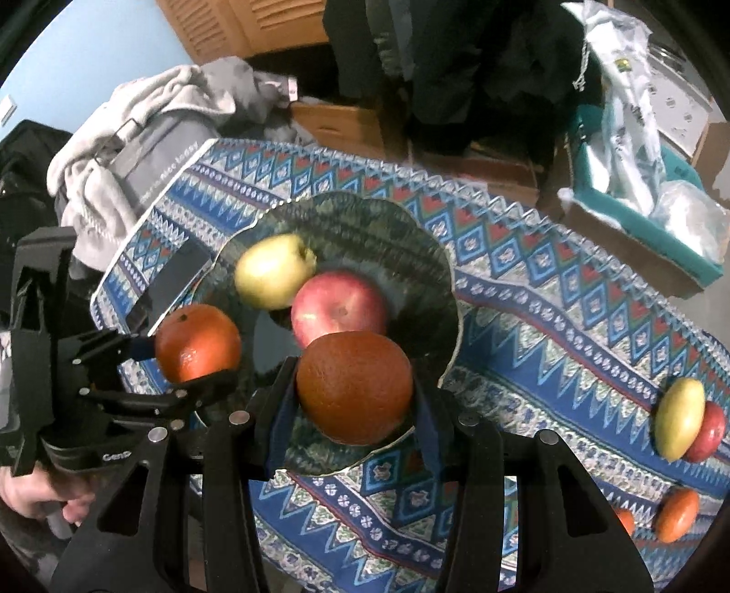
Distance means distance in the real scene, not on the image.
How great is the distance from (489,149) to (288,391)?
75.9 cm

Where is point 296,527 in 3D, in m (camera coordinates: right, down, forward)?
(-0.047, 0.192, 0.170)

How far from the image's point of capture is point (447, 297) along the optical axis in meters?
0.187

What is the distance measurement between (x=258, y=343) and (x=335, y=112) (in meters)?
0.695

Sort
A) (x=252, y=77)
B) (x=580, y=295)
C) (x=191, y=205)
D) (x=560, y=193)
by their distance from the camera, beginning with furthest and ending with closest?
(x=252, y=77) > (x=191, y=205) > (x=560, y=193) > (x=580, y=295)

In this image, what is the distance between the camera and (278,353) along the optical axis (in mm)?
253

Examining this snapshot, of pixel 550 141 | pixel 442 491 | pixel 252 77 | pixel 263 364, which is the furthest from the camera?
pixel 252 77

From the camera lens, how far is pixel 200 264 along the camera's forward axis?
32.3cm

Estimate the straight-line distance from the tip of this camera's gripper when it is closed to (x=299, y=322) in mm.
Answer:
79

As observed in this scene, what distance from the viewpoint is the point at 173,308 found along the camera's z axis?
308 millimetres

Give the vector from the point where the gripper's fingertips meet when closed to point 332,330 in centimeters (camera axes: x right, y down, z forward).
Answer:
(-1.5, -1.3, 6.0)

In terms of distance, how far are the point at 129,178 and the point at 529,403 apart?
64.3 cm

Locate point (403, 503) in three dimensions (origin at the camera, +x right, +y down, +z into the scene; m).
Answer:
(0.035, 0.144, 0.154)

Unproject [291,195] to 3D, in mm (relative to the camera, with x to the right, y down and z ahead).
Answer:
(-76, -124, 330)

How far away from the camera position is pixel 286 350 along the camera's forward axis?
0.830 ft

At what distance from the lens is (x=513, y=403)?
0.552 feet

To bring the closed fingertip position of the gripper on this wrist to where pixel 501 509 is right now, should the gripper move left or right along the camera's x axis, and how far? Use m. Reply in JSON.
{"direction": "right", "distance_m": 0.030}

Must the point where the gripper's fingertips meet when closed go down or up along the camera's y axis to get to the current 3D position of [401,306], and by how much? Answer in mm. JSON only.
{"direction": "up", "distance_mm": 27}

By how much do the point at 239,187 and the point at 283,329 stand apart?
0.236 meters

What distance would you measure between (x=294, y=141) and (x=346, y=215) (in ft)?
2.089

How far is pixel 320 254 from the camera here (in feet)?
0.925

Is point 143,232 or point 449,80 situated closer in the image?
point 449,80

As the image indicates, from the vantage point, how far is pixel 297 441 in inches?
8.49

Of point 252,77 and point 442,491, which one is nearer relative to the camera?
point 442,491

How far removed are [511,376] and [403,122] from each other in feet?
2.442

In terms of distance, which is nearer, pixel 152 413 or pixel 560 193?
pixel 152 413

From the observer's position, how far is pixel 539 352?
17.6cm
